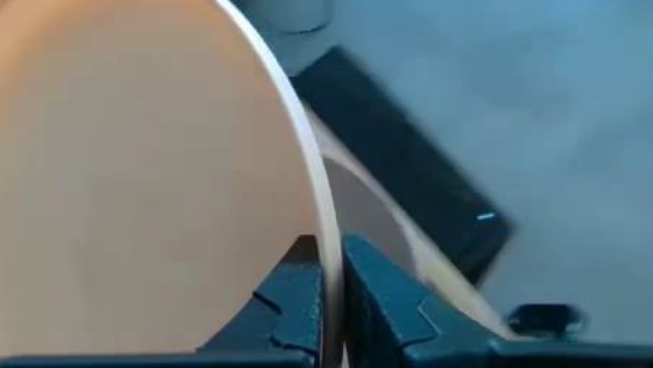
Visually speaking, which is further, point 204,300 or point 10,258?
point 10,258

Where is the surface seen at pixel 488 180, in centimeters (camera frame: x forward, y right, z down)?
(131.1, 43.5, -1.0)

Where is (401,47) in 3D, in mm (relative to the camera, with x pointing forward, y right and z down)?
(1436, 224, -414)

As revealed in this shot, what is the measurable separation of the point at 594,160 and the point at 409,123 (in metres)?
0.764

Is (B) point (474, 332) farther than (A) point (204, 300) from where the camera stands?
No

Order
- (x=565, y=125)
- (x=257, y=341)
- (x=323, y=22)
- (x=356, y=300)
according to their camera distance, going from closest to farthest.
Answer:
1. (x=257, y=341)
2. (x=356, y=300)
3. (x=565, y=125)
4. (x=323, y=22)

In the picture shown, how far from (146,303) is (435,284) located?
1.025 ft

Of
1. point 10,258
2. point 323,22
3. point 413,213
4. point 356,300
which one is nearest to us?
point 356,300

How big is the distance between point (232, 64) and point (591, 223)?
1.362 m

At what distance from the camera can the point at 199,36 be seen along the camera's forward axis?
12.5 centimetres

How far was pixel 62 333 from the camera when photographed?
0.521 feet

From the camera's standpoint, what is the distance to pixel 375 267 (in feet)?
0.284

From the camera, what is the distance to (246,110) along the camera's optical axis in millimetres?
121

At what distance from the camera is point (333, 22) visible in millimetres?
1466

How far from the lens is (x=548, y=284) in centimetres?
123.2

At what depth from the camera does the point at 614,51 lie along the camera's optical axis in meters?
1.416

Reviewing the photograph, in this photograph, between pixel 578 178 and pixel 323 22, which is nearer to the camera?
pixel 578 178

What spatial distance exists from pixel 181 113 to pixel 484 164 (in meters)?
1.282

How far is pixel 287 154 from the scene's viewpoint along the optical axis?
0.115 m

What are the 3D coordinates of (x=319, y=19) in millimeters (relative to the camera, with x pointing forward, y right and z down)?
(1471, -26, -518)

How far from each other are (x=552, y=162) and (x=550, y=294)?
353 millimetres

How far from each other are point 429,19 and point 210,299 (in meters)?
1.475

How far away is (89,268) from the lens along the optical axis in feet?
0.515
